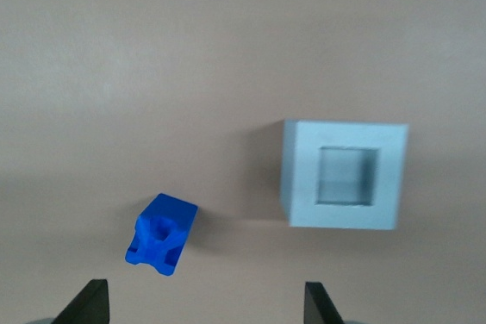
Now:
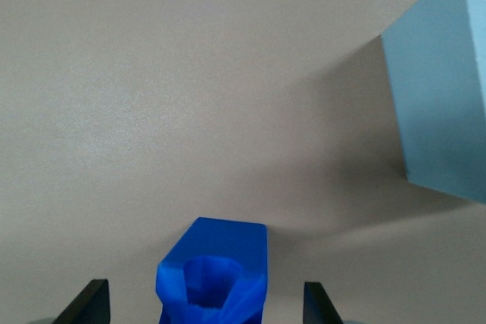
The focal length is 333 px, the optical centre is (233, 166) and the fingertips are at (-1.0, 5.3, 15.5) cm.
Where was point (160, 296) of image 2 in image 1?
[136, 230]
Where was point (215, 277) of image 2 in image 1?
[163, 227]
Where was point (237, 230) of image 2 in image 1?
[180, 206]
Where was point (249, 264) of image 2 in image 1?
[181, 224]
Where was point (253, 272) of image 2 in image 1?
[181, 229]
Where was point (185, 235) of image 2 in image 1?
[152, 203]
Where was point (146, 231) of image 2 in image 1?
[128, 193]
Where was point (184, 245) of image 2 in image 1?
[151, 208]
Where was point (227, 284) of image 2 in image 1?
[168, 231]
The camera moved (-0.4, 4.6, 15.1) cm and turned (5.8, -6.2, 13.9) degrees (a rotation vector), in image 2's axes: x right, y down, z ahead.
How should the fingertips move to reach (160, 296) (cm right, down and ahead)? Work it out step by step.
In image 1: (136, 230)
Lens distortion: small
Without the rotation = (136, 230) rotated by (-5.8, 6.2, -13.9) degrees = (194, 281)
Parallax in x = 194 − 160 = 34 px
Pixels from centre = 194 − 233 = -39 px
Depth = (focal length × move right − pixels from centre × move ahead) / parallax = (333 × (-0.4) − (-39) × 15.1) / 34 = (-133.2 − (-588.9)) / 34 = 455.7 / 34 = 13.4 cm
Right of the camera = (x − centre x) × depth / focal length = (160 − 233) × 13.4 / 333 = -2.9 cm
Down from the camera = (y − centre y) × depth / focal length = (296 − 166) × 13.4 / 333 = 5.2 cm
From the fingertips = (right, down, depth) − fingertips = (-2.9, 5.2, 13.4) − (-1.0, 5.3, 15.5) = (-1.9, -0.1, -2.1) cm
Between the fingers? yes
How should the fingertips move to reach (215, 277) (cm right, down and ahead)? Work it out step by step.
In image 1: (163, 227)
Lens distortion: small
Without the rotation = (163, 227) rotated by (-5.8, 6.2, -13.9) degrees = (219, 272)
Parallax in y = 272 − 277 = -5 px, too small to triangulate
Depth by eye ≈ 14.3 cm
Right of the camera = (x − centre x) × depth / focal length = (215 − 233) × 14.3 / 333 = -0.8 cm
Down from the camera = (y − centre y) × depth / focal length = (277 − 166) × 14.3 / 333 = 4.8 cm
From the fingertips = (right, down, depth) − fingertips = (-0.8, 4.8, 14.3) − (-1.0, 5.3, 15.5) = (0.2, -0.5, -1.2) cm
Between the fingers? yes
